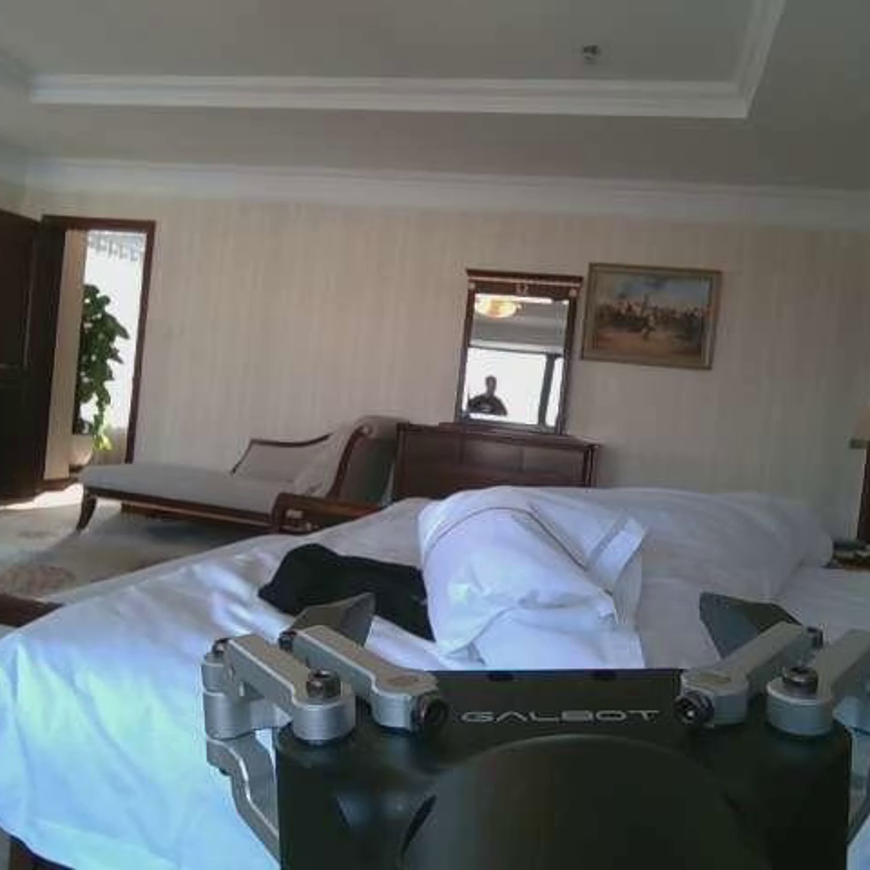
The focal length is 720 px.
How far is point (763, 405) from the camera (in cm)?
422.3
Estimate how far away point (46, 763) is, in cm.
87.6
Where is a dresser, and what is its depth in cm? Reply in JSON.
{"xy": [450, 457], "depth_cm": 410.6}
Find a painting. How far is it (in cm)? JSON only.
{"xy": [651, 316], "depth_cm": 433.8}
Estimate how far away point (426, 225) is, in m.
4.607
